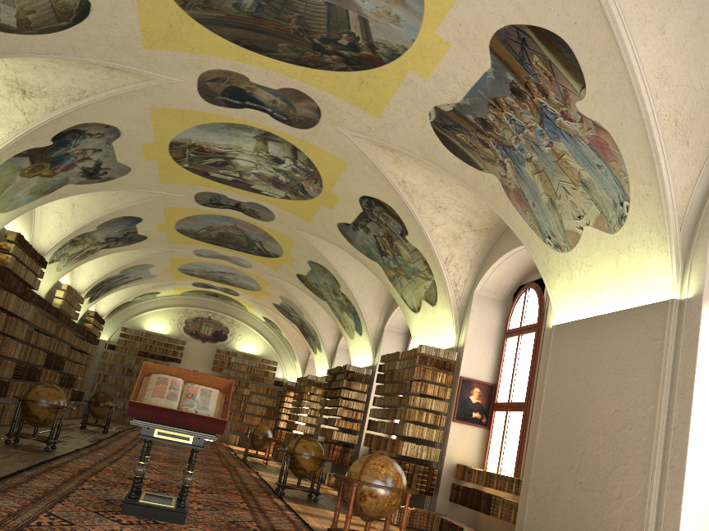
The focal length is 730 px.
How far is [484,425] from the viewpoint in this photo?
15.9 meters

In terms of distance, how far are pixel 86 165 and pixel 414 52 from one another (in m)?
9.91

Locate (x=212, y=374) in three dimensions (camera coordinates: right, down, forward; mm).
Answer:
(-7722, 5941, 39826)

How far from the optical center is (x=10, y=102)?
14.2 meters

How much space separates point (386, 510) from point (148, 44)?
27.9 ft

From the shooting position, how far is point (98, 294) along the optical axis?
32.3 metres

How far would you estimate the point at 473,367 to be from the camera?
16081mm

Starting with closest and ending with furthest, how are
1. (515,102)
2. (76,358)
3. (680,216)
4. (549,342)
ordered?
(680,216) → (515,102) → (549,342) → (76,358)

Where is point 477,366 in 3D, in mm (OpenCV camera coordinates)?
(2731, 2256, 16099)

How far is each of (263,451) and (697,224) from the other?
33122 millimetres

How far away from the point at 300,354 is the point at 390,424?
22275 mm

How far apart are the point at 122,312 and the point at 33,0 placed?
100 feet

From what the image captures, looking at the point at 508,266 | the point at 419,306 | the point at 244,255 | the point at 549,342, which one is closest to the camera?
the point at 549,342

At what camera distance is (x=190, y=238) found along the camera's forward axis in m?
26.6

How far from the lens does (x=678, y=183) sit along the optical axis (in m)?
8.90

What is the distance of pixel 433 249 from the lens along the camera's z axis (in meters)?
16.1

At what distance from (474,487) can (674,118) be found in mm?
9644

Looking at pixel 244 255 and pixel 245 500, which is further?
pixel 244 255

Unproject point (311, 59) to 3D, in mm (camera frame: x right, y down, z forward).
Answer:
(-719, -3454, 12260)

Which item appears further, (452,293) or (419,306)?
(419,306)

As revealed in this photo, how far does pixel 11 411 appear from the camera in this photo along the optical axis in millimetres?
20235

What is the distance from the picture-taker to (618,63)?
27.8 ft

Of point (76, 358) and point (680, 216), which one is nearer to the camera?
point (680, 216)
